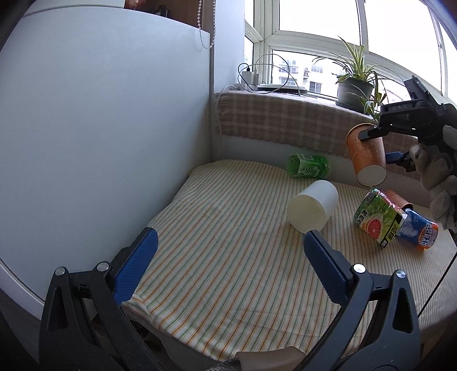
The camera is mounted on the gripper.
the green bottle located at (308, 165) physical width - 2.3 in
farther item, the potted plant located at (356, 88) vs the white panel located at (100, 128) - the potted plant
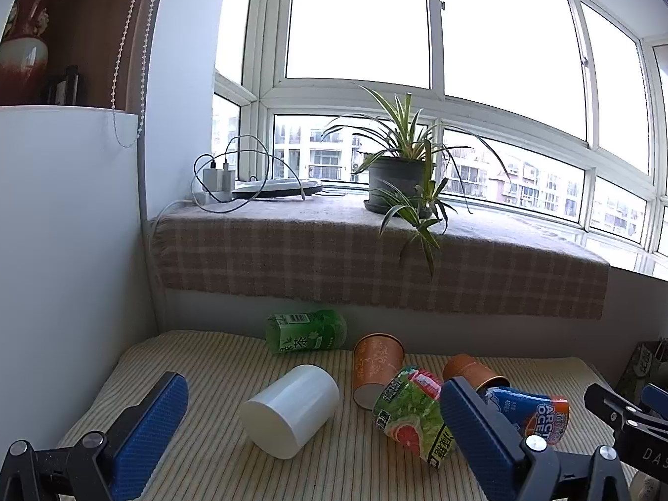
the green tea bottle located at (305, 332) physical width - 2.3 in
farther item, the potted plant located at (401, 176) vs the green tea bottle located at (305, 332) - the potted plant
